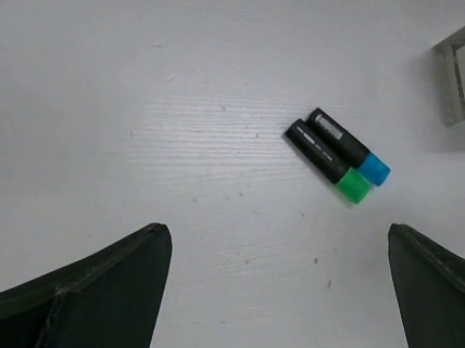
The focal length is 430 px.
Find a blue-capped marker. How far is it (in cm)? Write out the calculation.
Pixel: (357, 155)
Endpoints: (311, 114), (385, 180)
Size in pixels = √((385 - 311)² + (180 - 114)²) = 99 px
Real size ≈ 10.5 cm
Depth = focal length · real size / size in pixels = 430 · 10.5 / 99 = 45.6 cm
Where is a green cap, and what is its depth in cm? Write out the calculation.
Pixel: (352, 185)
Endpoints: (344, 176), (364, 196)
Size in pixels = √((364 - 344)² + (196 - 176)²) = 28 px
Real size ≈ 3.0 cm
Depth = focal length · real size / size in pixels = 430 · 3.0 / 28 = 46.1 cm
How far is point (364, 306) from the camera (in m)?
0.433
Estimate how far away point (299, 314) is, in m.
0.403
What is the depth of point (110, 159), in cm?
35.8
